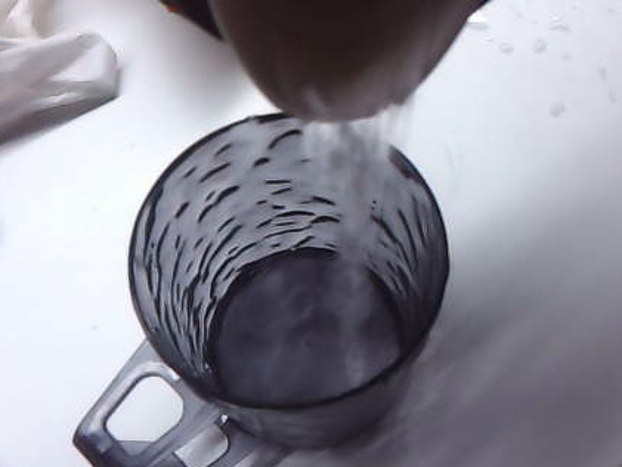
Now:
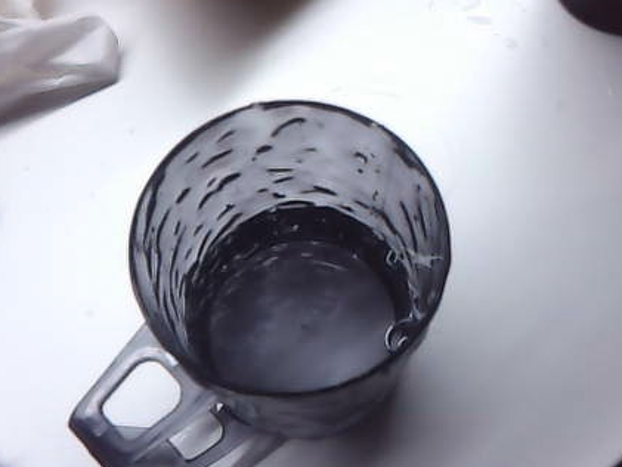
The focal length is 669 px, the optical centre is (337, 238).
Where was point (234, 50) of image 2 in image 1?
[233, 62]
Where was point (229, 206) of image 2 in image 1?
[229, 218]
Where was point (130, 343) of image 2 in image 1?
[132, 359]
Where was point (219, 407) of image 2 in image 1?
[224, 419]
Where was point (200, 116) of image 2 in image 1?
[199, 128]
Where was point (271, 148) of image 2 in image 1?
[268, 160]
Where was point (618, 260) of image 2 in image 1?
[620, 262]
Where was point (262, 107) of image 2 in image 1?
[257, 120]
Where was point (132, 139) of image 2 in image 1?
[132, 154]
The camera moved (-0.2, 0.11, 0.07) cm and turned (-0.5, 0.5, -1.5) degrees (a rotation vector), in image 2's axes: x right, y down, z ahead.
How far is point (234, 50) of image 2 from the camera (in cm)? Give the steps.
In image 1: (233, 62)
Lens distortion: small
Without the rotation = (233, 62) rotated by (0.5, -0.5, 1.5) degrees = (232, 53)
Disparity in y = 53 - 50 = 3 px, too small to triangulate
Depth ~ 29.8 cm
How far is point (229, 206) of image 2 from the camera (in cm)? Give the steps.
In image 1: (229, 218)
Lens distortion: small
Without the rotation = (229, 218) rotated by (0.5, -0.5, 1.5) degrees = (224, 209)
Disparity in x = 224 - 229 = -5 px, too small to triangulate
Depth ~ 20.5 cm
